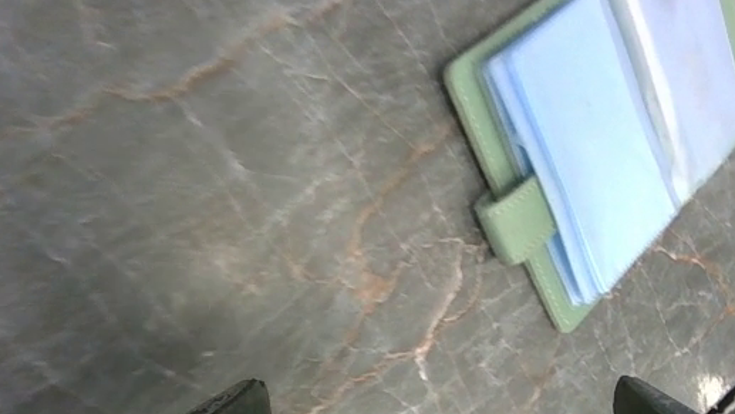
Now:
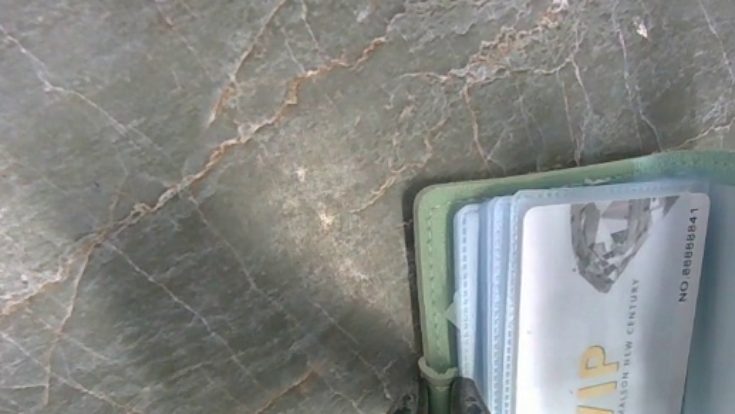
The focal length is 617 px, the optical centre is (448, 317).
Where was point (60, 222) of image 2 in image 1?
out of view
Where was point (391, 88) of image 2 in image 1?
out of view
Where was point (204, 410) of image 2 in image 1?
[414, 123]
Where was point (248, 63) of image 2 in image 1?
out of view
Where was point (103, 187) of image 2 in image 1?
out of view
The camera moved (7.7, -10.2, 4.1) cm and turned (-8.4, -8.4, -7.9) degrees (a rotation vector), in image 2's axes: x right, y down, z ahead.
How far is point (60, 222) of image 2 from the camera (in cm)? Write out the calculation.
Match in image 1: out of view, so can't triangulate
Estimated depth ≈ 10.7 cm
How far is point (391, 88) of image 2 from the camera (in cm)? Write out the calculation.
Match in image 1: out of view, so can't triangulate
Estimated depth ≈ 12.7 cm
